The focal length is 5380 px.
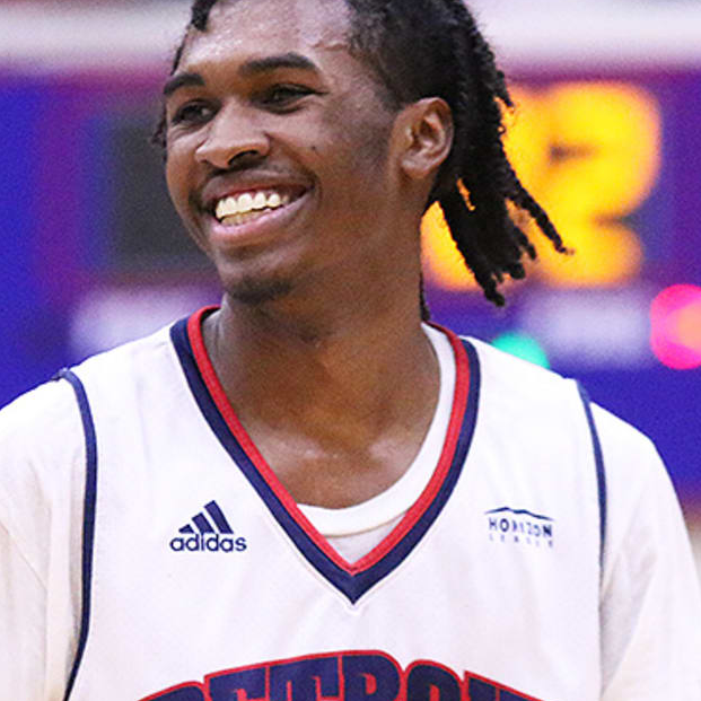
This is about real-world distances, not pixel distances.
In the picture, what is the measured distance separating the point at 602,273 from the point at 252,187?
7.73 meters

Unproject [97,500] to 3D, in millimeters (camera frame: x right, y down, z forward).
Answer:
(-260, 154, 5524)

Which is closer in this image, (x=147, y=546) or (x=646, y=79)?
(x=147, y=546)

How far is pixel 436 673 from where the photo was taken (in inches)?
222

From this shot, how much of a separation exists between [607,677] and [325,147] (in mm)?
737

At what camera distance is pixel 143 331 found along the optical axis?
44.8 ft

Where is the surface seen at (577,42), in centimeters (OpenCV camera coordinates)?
(58, -79, 1376)

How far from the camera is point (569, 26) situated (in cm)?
1385

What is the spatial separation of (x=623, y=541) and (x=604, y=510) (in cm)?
4

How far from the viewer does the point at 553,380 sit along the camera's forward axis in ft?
20.5

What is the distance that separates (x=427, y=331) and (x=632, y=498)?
34 cm

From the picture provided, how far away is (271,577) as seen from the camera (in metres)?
5.58

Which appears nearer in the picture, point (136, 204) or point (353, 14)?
point (353, 14)

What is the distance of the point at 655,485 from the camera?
19.9ft

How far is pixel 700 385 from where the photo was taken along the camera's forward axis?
43.7ft

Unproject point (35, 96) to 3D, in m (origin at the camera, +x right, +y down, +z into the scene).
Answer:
(-0.81, -0.65, 13.82)

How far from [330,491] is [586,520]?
0.33 metres

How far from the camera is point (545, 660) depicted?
5762 mm

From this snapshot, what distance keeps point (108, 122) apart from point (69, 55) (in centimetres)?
34

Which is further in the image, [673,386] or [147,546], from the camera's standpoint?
[673,386]

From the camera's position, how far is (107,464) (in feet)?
18.3
